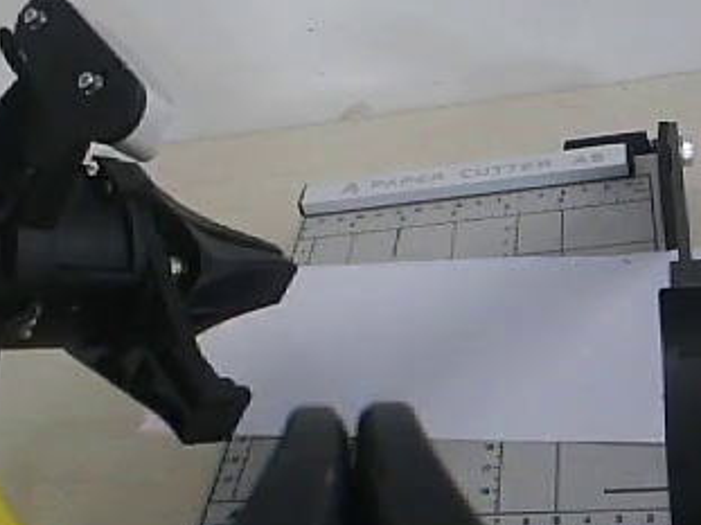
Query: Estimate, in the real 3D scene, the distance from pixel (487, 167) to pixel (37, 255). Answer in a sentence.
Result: The distance is about 25.5 cm.
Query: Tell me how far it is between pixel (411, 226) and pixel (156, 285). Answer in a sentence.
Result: The distance is about 18.8 cm.
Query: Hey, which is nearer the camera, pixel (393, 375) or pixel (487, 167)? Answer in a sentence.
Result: It's pixel (393, 375).
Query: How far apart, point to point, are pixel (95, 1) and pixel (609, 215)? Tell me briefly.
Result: Somewhere around 36.9 cm.
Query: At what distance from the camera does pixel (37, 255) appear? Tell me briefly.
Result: Roughly 35.2 cm.
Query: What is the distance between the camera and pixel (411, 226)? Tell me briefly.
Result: 53.2 cm or so.
